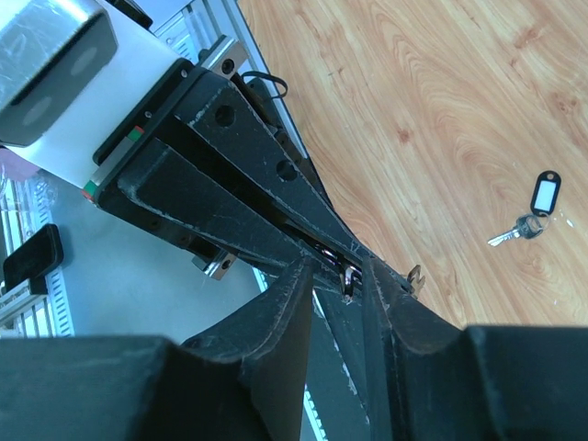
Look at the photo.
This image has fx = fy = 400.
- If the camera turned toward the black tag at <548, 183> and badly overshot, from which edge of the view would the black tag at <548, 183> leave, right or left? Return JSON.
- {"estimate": "left"}
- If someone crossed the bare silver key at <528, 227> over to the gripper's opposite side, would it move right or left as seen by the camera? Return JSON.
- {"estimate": "left"}
